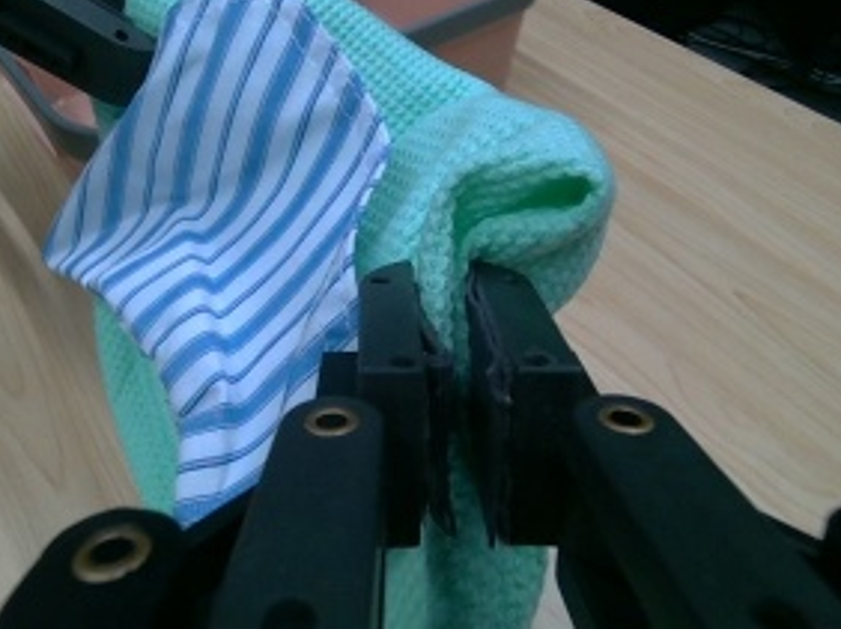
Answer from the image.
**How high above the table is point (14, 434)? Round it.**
Approx. 0 cm

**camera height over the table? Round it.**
Approx. 24 cm

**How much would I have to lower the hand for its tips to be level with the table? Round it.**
Approx. 15 cm

